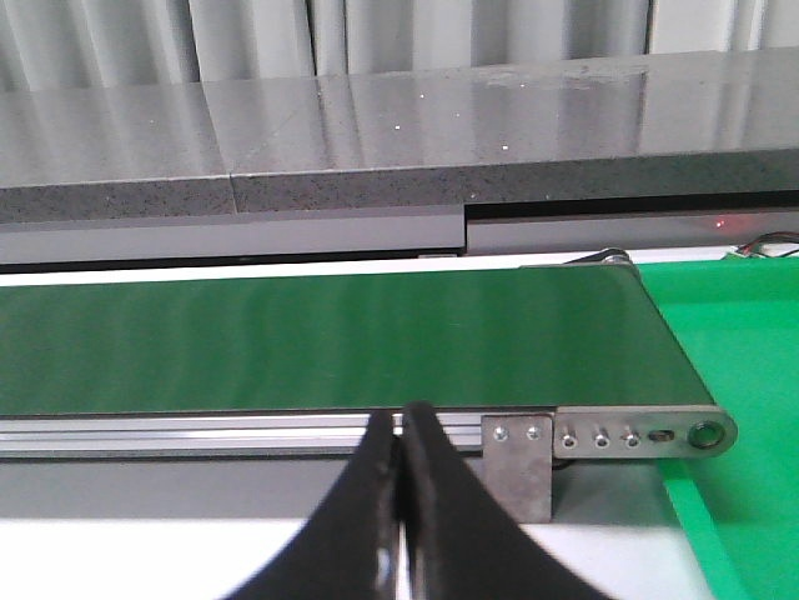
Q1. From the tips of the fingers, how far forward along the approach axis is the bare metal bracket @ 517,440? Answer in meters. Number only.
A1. 0.155

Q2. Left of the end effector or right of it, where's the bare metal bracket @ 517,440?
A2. right

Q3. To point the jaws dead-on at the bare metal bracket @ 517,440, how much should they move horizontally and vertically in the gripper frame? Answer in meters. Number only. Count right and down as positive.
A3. (0.055, 0.103)

